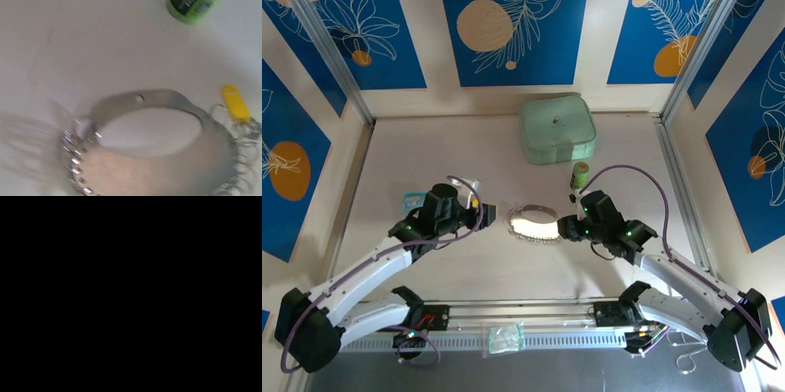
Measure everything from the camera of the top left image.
For pixel 38,145 and pixel 16,16, whose distance to the camera is larger?
Options: pixel 38,145 | pixel 16,16
=> pixel 16,16
whether pixel 149,78 is farther from the viewer than pixel 19,187
Options: No | Yes
=> Yes
Looking at this photo, what's the depth of pixel 132,145?
Options: 31.4 centimetres | 17.8 centimetres | 10.1 centimetres
=> 31.4 centimetres
What's the camera's distance to pixel 161,122?
Options: 23.1 centimetres | 15.8 centimetres | 10.8 centimetres | 33.9 centimetres
=> 33.9 centimetres
Can you tell how far pixel 137,71 is from the camera?
Options: 35.7 centimetres | 159.0 centimetres | 16.9 centimetres | 75.4 centimetres
=> 35.7 centimetres
Find the distance between pixel 19,187 and pixel 149,78.
Options: 17.1 centimetres | 71.3 centimetres | 34.9 centimetres
=> 17.1 centimetres
